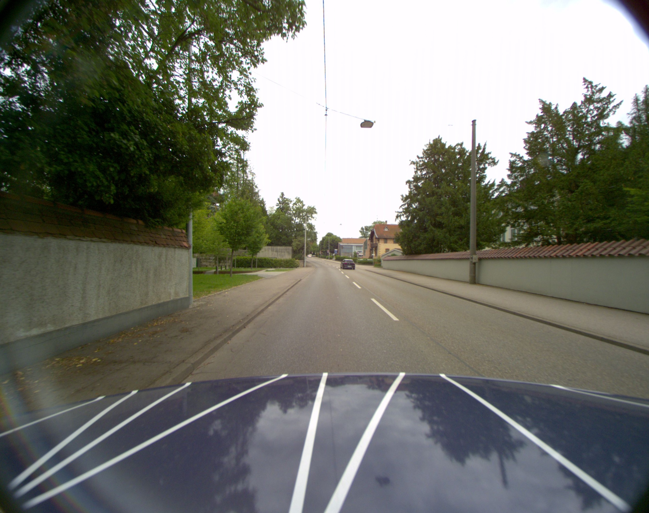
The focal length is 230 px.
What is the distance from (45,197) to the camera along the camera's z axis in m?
5.60

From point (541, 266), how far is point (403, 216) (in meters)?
18.3

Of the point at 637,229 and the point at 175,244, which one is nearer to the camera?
the point at 175,244

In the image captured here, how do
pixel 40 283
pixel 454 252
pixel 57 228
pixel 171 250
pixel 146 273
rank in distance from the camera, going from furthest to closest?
pixel 454 252, pixel 171 250, pixel 146 273, pixel 57 228, pixel 40 283

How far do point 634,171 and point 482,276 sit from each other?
21.2ft

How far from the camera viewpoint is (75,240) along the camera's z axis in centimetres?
355

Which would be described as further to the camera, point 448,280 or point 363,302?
point 448,280

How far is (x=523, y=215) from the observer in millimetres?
11743

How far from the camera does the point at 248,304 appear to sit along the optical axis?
7.82 meters

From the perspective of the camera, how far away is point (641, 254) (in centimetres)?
618

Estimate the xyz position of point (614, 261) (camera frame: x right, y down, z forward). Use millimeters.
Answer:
(8377, 68, 6616)

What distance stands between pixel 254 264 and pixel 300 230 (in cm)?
2943

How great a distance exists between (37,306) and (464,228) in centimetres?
2488

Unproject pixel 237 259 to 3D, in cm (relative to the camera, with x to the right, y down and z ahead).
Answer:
(-1281, 5, 3328)

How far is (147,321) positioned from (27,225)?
260 cm

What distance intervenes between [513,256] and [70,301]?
1445 centimetres

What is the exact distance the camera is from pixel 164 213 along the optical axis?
4.82 metres

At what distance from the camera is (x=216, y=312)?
6585mm

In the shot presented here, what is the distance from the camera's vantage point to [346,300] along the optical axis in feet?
29.7

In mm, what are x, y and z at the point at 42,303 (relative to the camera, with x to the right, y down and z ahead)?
(-3875, 609, 3115)

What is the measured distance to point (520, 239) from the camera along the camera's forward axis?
10.7m

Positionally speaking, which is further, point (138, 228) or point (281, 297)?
point (281, 297)

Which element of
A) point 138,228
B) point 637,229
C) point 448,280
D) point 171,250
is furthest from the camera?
point 448,280
